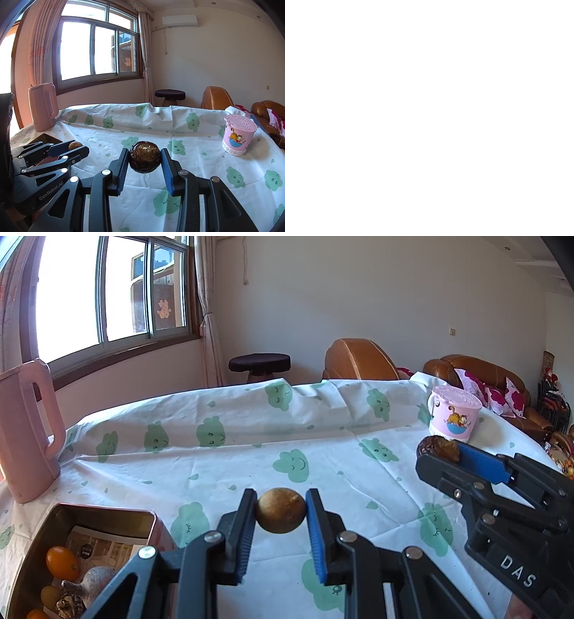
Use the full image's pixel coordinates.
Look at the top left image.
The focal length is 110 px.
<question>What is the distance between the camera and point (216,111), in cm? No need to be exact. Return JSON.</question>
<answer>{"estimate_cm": 33}</answer>
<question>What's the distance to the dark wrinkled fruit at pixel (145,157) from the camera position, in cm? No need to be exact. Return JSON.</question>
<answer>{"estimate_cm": 11}</answer>
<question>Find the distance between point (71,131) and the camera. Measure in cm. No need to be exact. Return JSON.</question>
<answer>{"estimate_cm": 34}</answer>
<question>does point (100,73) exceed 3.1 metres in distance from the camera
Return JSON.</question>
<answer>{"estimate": false}</answer>
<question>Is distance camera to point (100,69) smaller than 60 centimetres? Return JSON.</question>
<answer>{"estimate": false}</answer>
